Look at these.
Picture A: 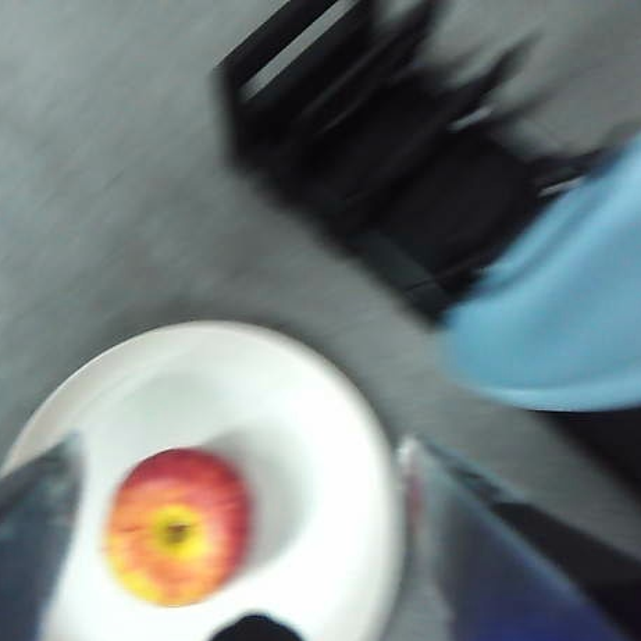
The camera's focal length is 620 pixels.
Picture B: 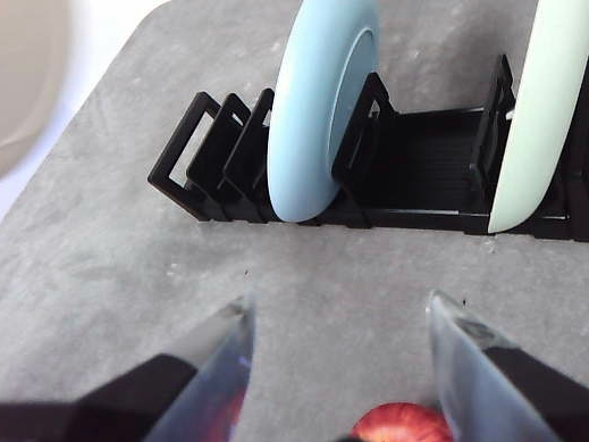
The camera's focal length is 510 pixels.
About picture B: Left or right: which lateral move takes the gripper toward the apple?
right
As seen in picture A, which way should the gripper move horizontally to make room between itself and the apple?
right
